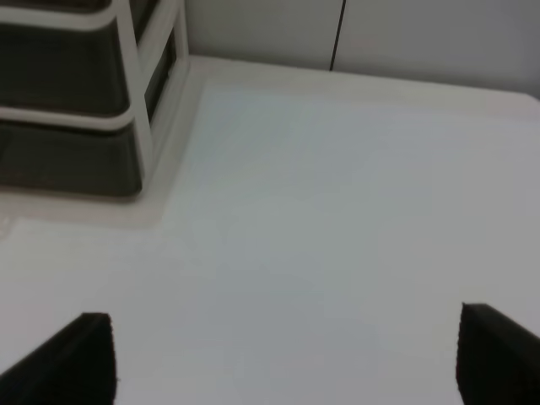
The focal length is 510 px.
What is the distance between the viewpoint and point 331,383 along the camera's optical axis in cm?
40.5

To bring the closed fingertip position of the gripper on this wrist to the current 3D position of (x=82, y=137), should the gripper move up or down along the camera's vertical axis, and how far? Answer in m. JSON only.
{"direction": "up", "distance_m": 0.086}

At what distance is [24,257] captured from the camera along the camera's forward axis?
0.45 m

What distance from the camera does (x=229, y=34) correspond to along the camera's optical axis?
646 mm

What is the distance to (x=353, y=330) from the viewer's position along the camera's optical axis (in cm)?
43.3

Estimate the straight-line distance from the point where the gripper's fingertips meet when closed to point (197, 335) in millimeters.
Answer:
315

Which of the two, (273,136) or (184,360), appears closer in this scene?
(184,360)

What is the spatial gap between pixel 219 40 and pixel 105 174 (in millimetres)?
273

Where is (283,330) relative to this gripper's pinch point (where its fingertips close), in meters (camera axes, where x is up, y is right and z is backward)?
(-0.075, 0.007, -0.307)

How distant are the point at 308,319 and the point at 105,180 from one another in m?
0.22

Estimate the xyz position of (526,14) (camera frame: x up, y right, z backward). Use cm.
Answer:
(21.6, 29.1, -59.4)

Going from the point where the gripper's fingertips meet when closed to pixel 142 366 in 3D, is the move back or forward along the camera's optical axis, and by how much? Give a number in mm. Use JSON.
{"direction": "forward", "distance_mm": 281}

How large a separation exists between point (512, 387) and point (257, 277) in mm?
366

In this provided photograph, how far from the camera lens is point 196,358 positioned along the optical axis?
1.340 feet

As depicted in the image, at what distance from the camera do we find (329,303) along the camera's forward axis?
445 mm

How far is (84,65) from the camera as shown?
15.33 inches

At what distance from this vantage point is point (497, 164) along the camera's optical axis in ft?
1.85

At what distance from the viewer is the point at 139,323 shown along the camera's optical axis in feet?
1.38

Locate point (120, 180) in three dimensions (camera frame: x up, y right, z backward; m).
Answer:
(0.021, -0.139, -0.472)

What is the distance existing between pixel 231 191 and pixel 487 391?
1.374ft

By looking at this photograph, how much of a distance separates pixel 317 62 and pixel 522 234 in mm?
323

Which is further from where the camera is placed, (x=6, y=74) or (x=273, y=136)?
(x=273, y=136)

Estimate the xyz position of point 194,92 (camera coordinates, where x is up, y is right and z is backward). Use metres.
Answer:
(0.130, -0.090, -0.602)

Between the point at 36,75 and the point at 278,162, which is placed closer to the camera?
the point at 36,75

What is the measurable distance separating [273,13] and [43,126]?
31.7 centimetres
